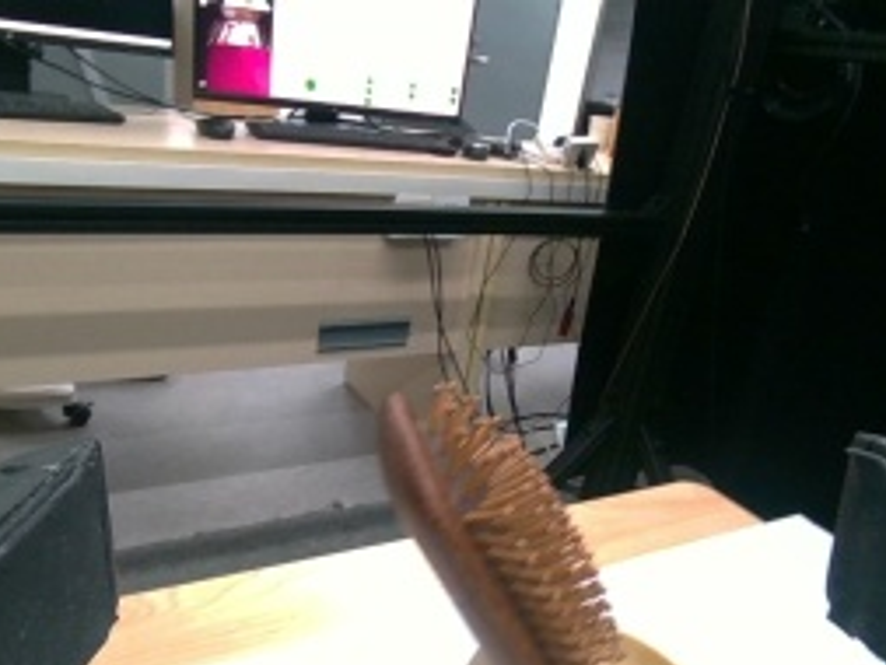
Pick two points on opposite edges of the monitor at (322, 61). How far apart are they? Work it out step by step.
True span: about 60.5 cm
Endpoints: (194, 61), (467, 61)
Apparent span = 467 - 194 = 273 px
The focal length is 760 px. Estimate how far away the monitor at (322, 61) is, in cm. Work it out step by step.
Depth = focal length * true span / apparent span = 760 * 60.5 / 273 = 168.4 cm
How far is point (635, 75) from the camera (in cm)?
128.3
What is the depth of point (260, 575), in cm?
49.6
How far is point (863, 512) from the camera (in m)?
0.09
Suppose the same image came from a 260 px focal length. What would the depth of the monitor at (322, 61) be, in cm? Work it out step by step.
Depth = focal length * true span / apparent span = 260 * 60.5 / 273 = 57.6 cm
